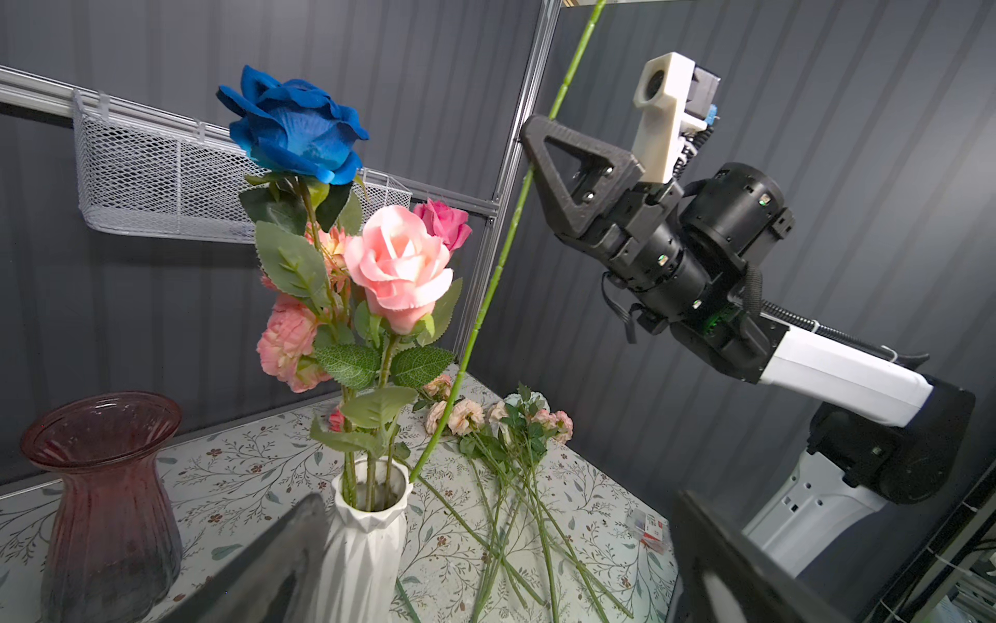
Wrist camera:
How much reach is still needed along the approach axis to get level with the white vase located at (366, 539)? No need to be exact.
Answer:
0.13 m
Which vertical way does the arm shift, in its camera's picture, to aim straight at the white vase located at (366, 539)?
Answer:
Down
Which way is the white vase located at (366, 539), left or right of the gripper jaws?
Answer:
Left
